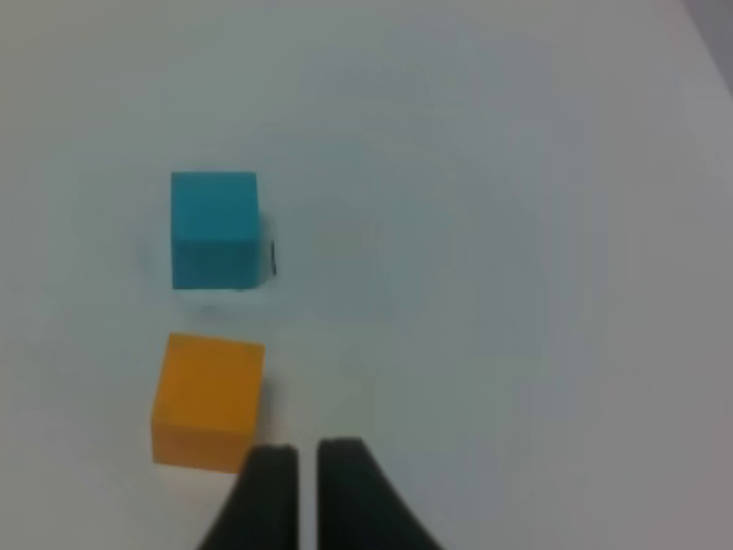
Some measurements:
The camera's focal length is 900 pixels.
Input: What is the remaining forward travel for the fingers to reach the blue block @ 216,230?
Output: about 28.3 cm
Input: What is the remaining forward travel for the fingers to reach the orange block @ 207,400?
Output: about 20.9 cm
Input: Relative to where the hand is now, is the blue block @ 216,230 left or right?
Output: left
